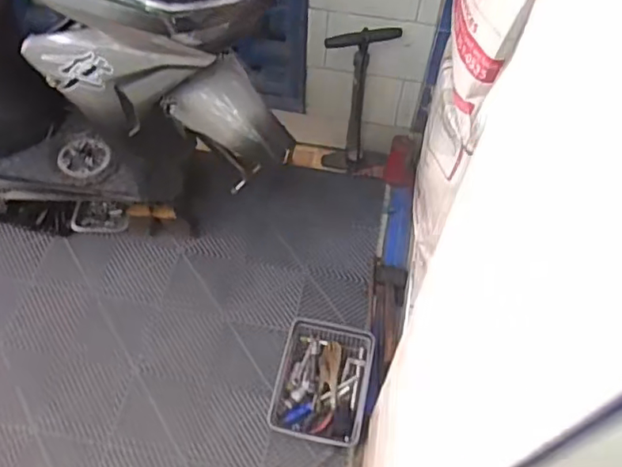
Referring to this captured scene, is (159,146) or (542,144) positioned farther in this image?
(159,146)

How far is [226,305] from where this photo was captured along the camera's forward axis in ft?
5.518

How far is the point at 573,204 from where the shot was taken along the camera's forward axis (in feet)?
2.986

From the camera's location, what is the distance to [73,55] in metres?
1.114

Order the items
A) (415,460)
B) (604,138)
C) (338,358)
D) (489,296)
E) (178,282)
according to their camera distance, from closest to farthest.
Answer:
1. (604,138)
2. (489,296)
3. (415,460)
4. (338,358)
5. (178,282)

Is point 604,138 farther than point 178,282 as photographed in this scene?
No

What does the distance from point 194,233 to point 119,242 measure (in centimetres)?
22.6

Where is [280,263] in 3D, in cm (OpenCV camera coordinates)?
(-9.3, 9.0, 176.1)

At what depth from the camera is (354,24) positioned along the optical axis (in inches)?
65.28

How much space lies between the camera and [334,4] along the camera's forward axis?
1.637 meters

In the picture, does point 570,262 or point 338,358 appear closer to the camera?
point 570,262

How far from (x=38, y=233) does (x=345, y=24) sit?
110.9 centimetres

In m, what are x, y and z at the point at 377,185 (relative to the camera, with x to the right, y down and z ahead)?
(0.228, -0.165, 2.001)

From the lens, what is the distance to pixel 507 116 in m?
1.019

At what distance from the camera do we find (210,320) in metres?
1.660

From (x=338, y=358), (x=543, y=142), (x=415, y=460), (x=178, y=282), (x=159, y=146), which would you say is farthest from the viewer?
(x=178, y=282)

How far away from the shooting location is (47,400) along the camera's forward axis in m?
1.513

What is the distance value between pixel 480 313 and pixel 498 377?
125 mm

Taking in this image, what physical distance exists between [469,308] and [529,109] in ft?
1.288

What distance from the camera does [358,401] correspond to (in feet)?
4.798

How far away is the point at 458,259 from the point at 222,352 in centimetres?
75.9

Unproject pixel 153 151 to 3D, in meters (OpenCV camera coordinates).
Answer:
(-0.377, -0.196, 1.390)

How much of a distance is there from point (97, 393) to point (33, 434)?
0.576ft
